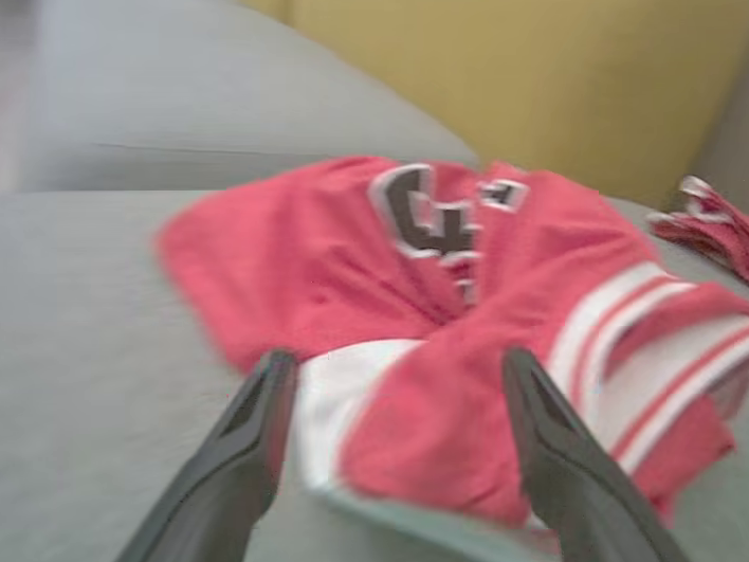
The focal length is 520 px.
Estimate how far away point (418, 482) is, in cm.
14.3
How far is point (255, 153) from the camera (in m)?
0.56
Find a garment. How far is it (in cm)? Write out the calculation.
Pixel: (379, 265)
Endpoints: (177, 217), (715, 459)
Size in the image = sqrt((715 - 177)^2 + (459 - 217)^2) = 590 px
True size: about 24.8 cm
Distance from the camera = focal length * true size / size in the image = 520 * 24.8 / 590 = 21.9 cm
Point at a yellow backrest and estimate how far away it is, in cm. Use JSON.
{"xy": [558, 29], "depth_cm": 68.4}
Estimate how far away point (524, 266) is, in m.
0.19
